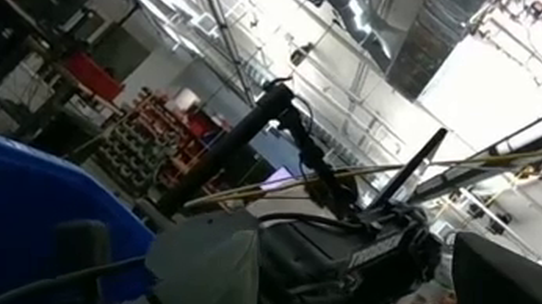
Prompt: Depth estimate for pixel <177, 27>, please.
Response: Approx. 5.940 meters

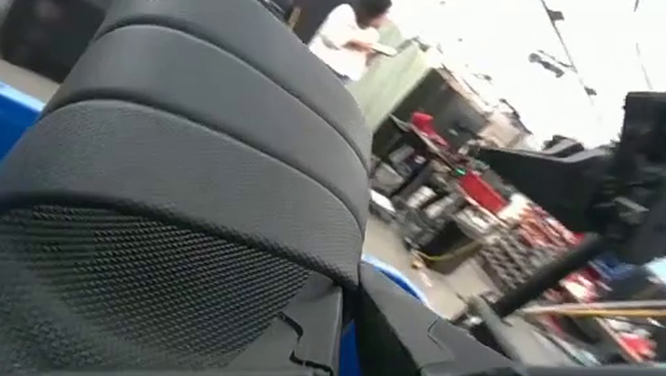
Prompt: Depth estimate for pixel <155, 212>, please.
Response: Approx. 0.082 meters

